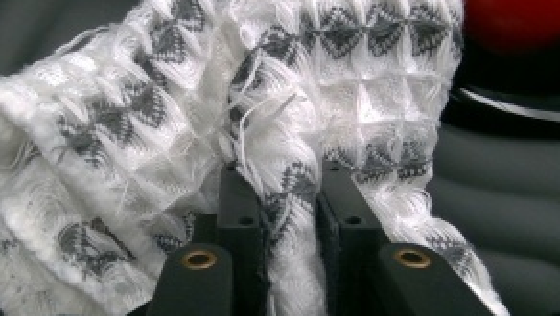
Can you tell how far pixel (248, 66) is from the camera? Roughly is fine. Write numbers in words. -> Ninety-eight millimetres
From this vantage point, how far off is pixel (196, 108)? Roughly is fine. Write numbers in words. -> One hundred eight millimetres
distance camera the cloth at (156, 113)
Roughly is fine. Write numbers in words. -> One hundred five millimetres
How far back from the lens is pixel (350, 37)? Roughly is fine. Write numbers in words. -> One hundred eight millimetres
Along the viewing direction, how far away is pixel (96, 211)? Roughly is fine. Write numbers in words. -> Ninety-seven millimetres
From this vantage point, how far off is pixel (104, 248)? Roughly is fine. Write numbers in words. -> One hundred one millimetres
